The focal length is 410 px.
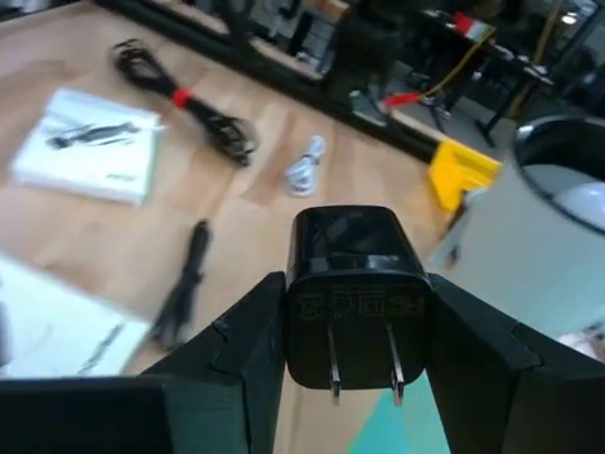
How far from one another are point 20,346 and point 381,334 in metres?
0.182

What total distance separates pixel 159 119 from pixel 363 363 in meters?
0.382

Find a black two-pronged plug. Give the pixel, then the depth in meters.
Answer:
[358, 309], 0.087 meters

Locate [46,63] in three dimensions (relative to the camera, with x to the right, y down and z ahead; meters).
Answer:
(-0.246, -0.157, 0.400)

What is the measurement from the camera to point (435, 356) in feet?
0.307

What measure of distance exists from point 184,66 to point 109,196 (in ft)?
0.955

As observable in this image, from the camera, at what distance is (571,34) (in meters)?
4.073

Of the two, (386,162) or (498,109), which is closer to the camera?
(386,162)

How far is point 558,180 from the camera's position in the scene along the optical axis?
0.267m

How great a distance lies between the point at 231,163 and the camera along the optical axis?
1.343 ft

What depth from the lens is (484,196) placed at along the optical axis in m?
0.257

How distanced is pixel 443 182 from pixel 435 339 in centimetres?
48.8

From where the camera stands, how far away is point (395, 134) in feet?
2.030

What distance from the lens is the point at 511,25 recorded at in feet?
1.273

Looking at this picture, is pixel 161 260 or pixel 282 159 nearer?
pixel 161 260

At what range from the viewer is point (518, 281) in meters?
0.230

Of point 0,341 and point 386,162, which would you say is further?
point 386,162

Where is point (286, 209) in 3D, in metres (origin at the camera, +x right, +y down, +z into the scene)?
(-0.014, -0.016, 0.390)
